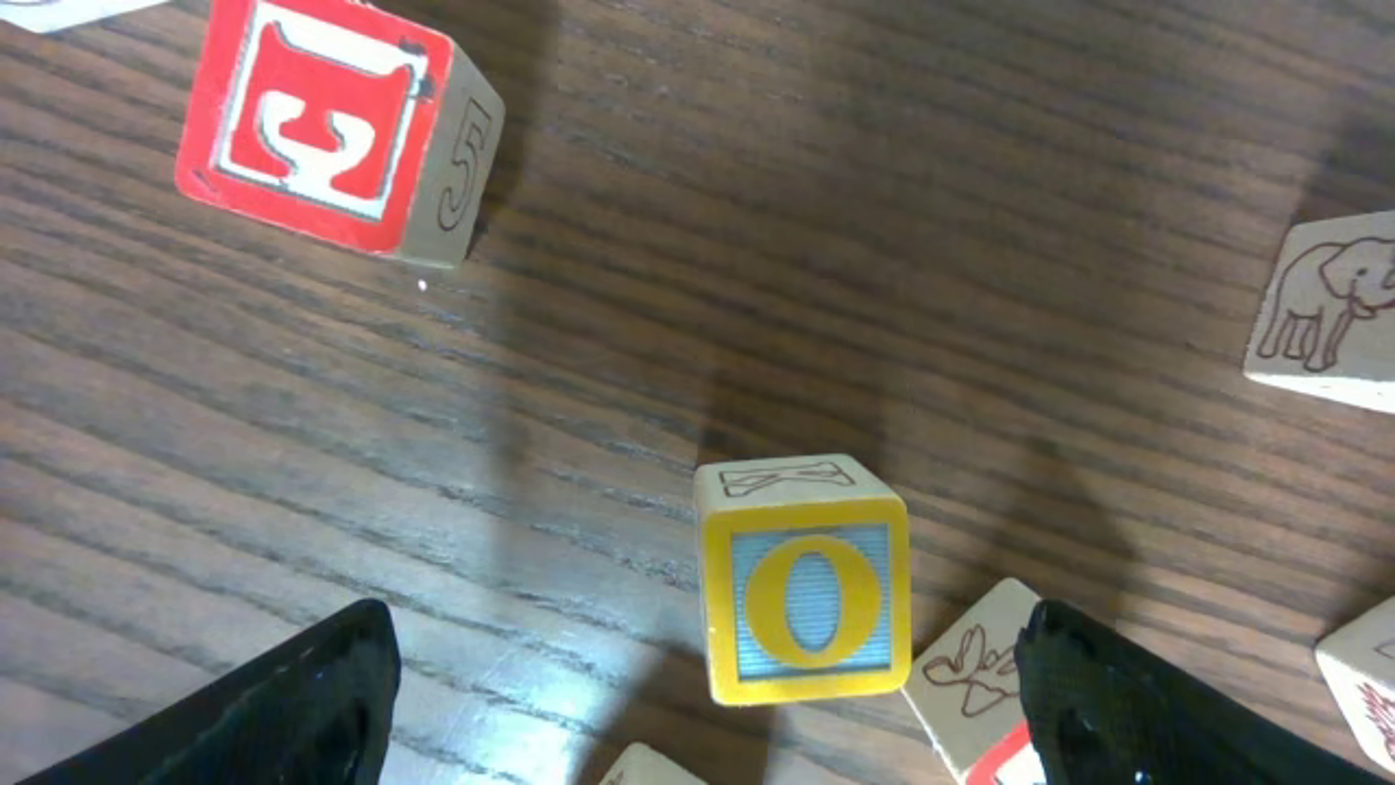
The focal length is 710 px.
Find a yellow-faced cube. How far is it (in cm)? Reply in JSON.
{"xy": [807, 533], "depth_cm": 9.9}
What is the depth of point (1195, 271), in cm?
12.9
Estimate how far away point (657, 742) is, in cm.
13.4
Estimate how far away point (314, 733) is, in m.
0.081
